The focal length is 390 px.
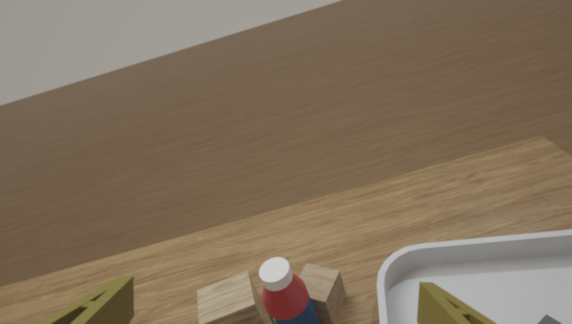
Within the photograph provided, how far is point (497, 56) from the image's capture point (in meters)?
2.294

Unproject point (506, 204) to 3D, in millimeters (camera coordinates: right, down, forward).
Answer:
(290, 56, 516)

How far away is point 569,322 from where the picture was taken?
1.223 ft

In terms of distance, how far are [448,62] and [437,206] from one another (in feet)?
6.960

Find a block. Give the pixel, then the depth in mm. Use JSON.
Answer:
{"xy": [324, 291], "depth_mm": 428}

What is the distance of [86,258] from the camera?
1.742 meters

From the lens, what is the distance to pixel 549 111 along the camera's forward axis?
1.726 meters

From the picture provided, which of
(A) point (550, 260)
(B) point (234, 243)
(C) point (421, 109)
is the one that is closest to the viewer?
(A) point (550, 260)

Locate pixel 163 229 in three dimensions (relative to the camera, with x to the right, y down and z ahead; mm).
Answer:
(-551, 305, 1768)

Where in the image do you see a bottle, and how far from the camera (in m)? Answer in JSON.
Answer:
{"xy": [285, 294], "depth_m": 0.373}

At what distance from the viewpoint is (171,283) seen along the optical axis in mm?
561

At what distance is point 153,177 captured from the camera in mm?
2194

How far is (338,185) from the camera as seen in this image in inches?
66.71

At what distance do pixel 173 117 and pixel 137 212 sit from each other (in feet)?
3.582

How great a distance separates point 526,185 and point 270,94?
7.518ft

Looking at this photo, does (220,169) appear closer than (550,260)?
No

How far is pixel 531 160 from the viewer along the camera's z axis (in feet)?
1.873

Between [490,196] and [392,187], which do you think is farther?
[392,187]

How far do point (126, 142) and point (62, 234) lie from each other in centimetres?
90.0
